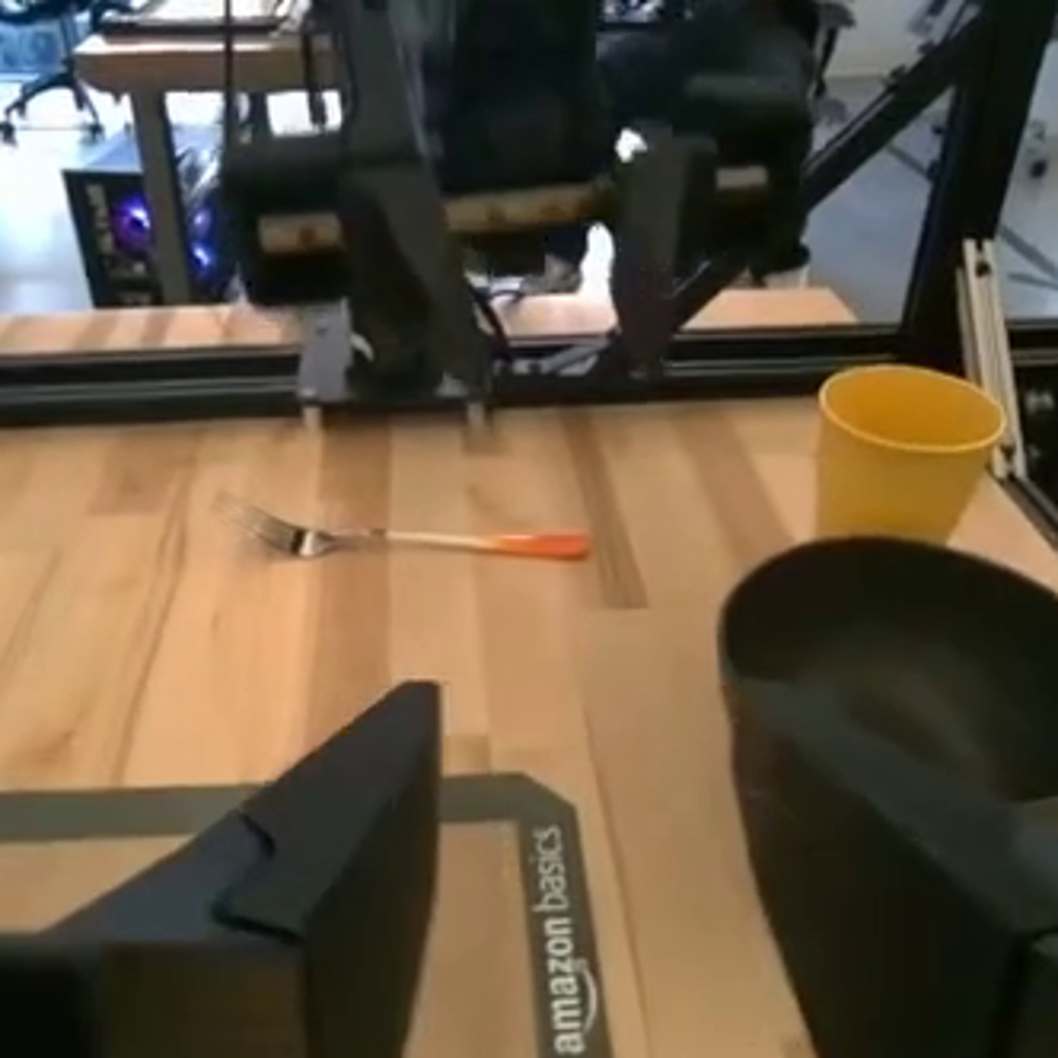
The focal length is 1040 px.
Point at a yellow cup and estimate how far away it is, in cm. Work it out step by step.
Pixel: (881, 470)
Opposite edges: (821, 451), (987, 456)
Apparent size = √((987 - 821)² + (456 - 451)²) = 166 px
Actual size ≈ 6.9 cm
Distance from the camera = focal length · actual size / apparent size = 1040 · 6.9 / 166 = 43.2 cm
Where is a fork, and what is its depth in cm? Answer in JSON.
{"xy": [291, 540], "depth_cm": 57.2}
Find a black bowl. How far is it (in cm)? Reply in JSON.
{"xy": [957, 661], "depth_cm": 43.6}
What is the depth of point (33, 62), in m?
4.04
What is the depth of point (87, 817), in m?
0.42
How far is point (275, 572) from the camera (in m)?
0.55
